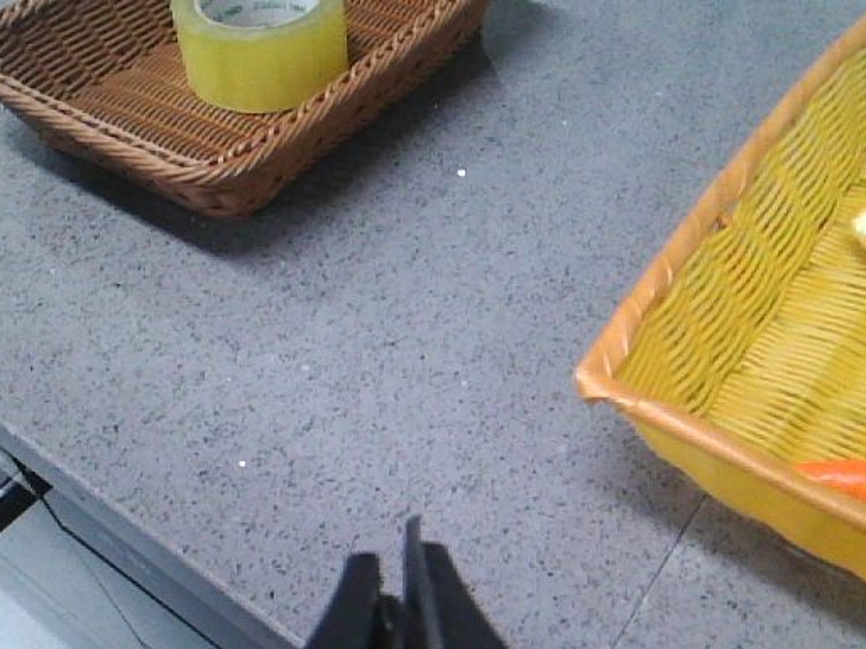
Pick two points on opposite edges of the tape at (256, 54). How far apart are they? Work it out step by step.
Real size ≈ 10.2 cm
Edges: (183, 55), (345, 55)
Apparent size = 345 − 183 = 162 px
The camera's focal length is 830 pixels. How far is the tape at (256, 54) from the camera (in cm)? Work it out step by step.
Distance from the camera = focal length × real size / apparent size = 830 × 10.2 / 162 = 52.3 cm
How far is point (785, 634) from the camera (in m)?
0.32
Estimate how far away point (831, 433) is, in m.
0.36
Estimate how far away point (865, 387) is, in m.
0.38
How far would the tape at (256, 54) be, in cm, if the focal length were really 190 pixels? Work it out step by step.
Distance from the camera = focal length × real size / apparent size = 190 × 10.2 / 162 = 12.0 cm
